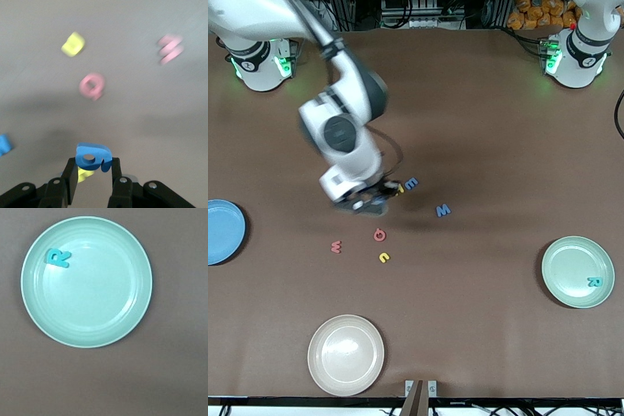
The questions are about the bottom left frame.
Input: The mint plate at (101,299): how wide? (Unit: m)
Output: 0.201 m.
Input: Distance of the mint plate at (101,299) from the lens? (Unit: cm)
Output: 56.2 cm.
